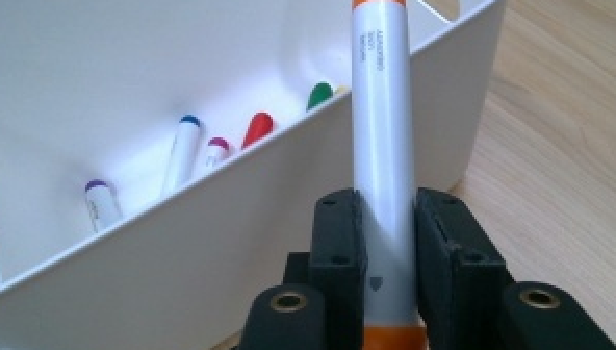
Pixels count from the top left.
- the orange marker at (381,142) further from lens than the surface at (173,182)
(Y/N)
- N
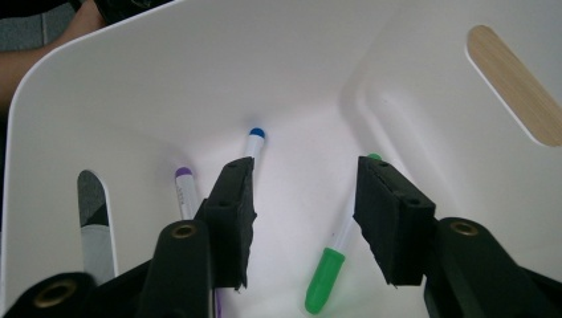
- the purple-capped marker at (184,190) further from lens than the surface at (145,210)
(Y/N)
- Y
